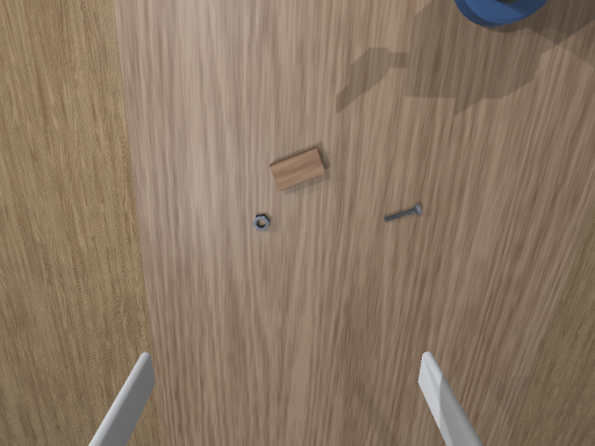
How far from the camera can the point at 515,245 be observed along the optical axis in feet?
1.293

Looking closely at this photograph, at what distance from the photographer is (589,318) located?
1.483 meters

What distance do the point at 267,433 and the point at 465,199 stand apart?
41.4cm

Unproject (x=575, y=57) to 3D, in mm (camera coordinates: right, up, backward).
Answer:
(264, 157, -328)

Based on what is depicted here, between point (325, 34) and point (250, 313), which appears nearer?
point (325, 34)

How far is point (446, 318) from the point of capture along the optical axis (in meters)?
0.428

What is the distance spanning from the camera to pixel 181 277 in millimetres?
407

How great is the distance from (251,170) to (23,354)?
177.7 centimetres

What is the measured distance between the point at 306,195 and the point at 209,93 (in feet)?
0.460

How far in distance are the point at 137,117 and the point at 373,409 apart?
0.468 m

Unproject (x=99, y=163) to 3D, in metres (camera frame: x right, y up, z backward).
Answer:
(-0.714, 0.216, -1.248)

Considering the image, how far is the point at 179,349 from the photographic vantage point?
1.451ft

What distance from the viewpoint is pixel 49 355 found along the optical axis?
1.541 meters

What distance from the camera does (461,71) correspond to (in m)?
0.331

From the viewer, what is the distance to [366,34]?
12.61 inches

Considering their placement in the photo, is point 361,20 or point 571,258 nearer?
point 361,20

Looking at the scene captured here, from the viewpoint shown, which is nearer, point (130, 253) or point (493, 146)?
point (493, 146)
